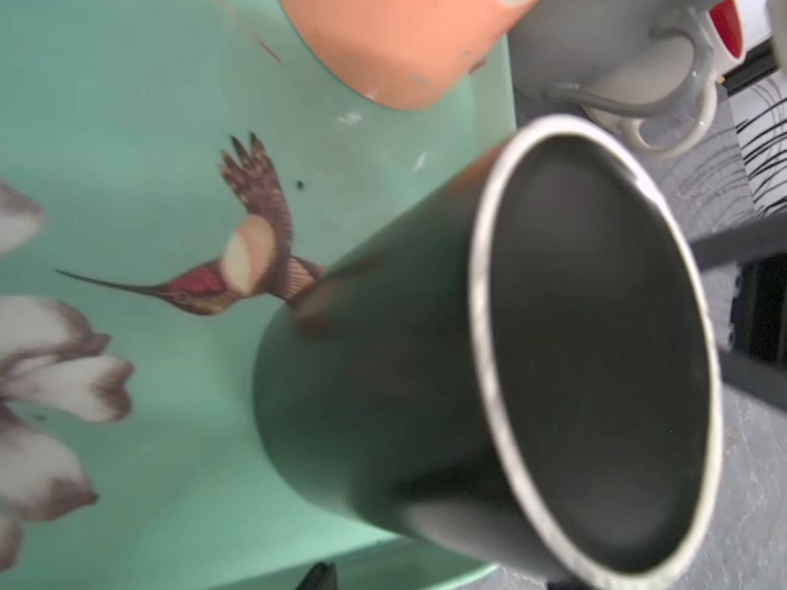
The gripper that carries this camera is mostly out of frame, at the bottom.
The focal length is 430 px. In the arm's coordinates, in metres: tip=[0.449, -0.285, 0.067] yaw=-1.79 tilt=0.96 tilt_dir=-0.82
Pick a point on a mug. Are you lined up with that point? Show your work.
Mug: at (402, 13)
Spot straight below the gripper: (335, 542)
Error right in the image ≈ -0.007 m (measured parallel to the ground, though from here the point appears right of the landing spot)
Error up in the image ≈ 0.155 m
Image right, in the arm's axes = (cos(yaw), sin(yaw)) = (cos(-1.79), sin(-1.79)) = (-0.217, -0.976)
Image up, in the arm's axes = (-sin(yaw), cos(yaw)) = (0.976, -0.217)
Move = error right * image right + error up * image up = -0.007 * (-0.217, -0.976) + 0.155 * (0.976, -0.217) = (0.153, -0.027) m
New position = tip + move = (0.449, -0.285) + (0.153, -0.027) = (0.602, -0.312) m
Length of the move = sqrt(0.153^2 + (-0.027)^2) = 0.155 m
Lined up (within 0.02 m)? 0.155 >= 0.02, so no
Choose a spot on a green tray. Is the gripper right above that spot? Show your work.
Green tray: at (42, 64)
Spot straight below the gripper: (335, 542)
Error right in the image ≈ -0.089 m
Error up in the image ≈ 0.115 m
Image right, in the arm's axes = (cos(yaw), sin(yaw)) = (cos(-1.79), sin(-1.79)) = (-0.217, -0.976)
Image up, in the arm's axes = (-sin(yaw), cos(yaw)) = (0.976, -0.217)
Move = error right * image right + error up * image up = -0.089 * (-0.217, -0.976) + 0.115 * (0.976, -0.217) = (0.132, 0.062) m
New position = tip + move = (0.449, -0.285) + (0.132, 0.062) = (0.581, -0.223) m
Length of the move = sqrt(0.132^2 + 0.062^2) = 0.146 m
Lined up (within 0.02 m)? 0.146 >= 0.02, so no
